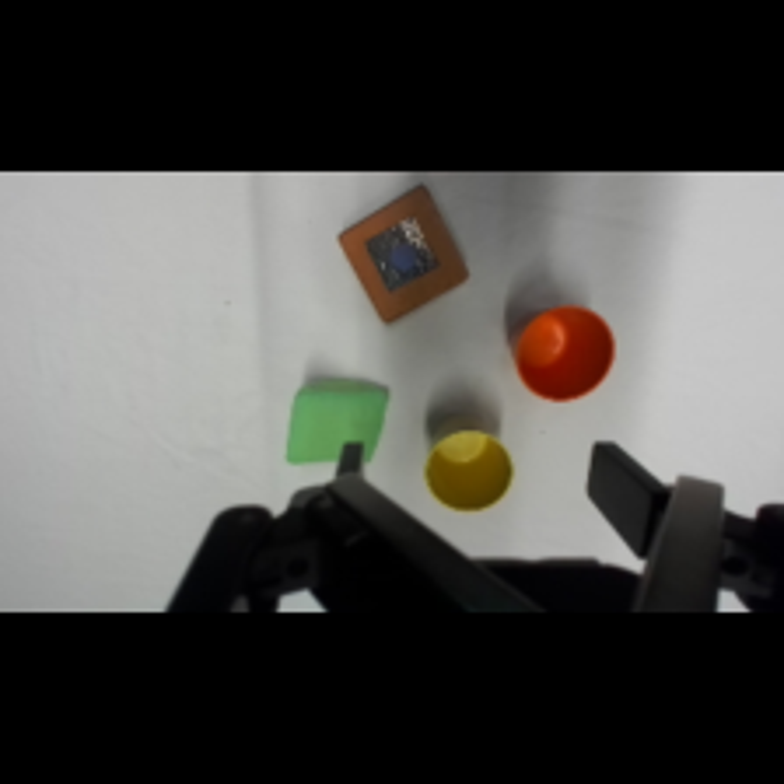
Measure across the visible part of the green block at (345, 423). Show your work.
Real span: about 9.3 cm
Edges: (292, 423), (383, 423)
Span in the image = 383 - 292 = 91 px
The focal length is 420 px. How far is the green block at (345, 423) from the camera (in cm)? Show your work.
Distance = focal length * real span / span in the image = 420 * 9.3 / 91 = 42.9 cm
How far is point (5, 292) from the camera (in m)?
0.443
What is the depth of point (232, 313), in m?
0.438
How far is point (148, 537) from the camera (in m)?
0.518
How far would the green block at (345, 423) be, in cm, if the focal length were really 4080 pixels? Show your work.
Distance = focal length * real span / span in the image = 4080 * 9.3 / 91 = 417.0 cm
